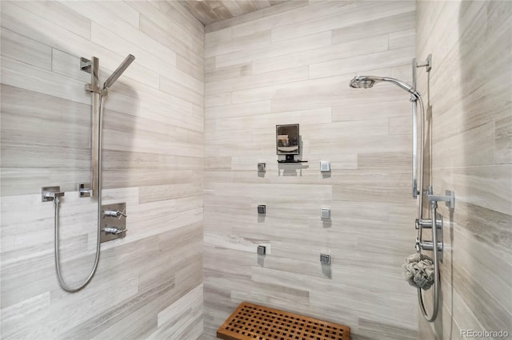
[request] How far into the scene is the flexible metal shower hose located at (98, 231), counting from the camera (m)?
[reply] 1.419 metres
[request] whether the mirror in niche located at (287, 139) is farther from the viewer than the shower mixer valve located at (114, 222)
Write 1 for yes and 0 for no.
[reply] 1
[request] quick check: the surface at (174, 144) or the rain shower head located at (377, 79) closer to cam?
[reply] the rain shower head located at (377, 79)
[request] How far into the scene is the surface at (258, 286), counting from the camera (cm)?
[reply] 202.1 centimetres
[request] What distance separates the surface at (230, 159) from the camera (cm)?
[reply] 210.4 centimetres
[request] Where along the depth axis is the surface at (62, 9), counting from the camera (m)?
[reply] 1.314 metres
